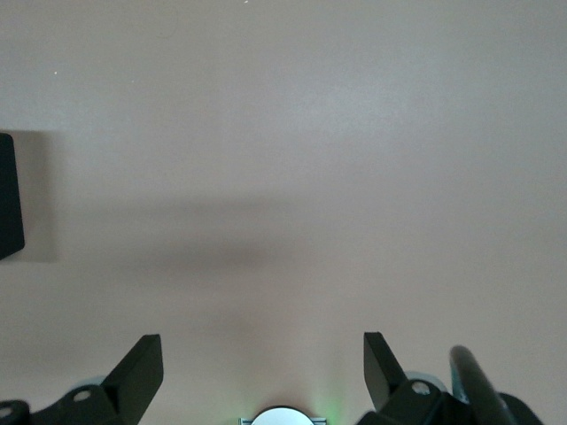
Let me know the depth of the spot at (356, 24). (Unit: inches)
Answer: 22.6 inches
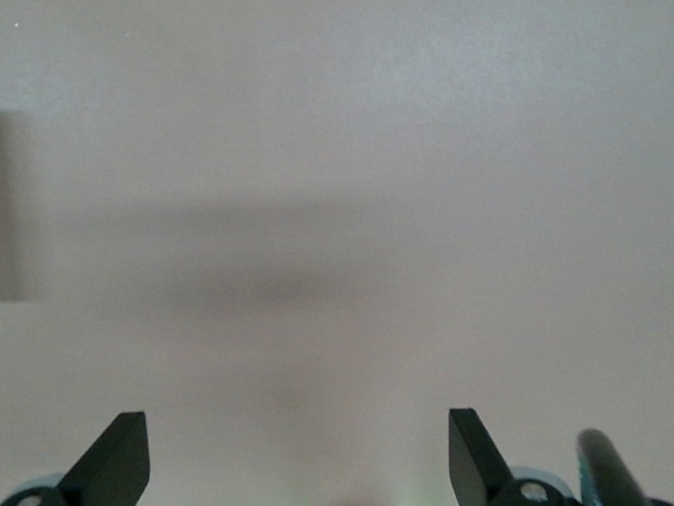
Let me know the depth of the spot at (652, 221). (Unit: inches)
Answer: 23.7 inches
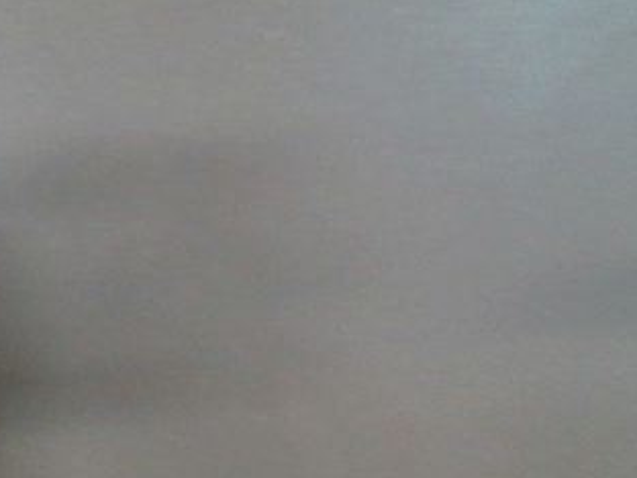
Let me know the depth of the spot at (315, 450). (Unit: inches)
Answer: 15.8 inches
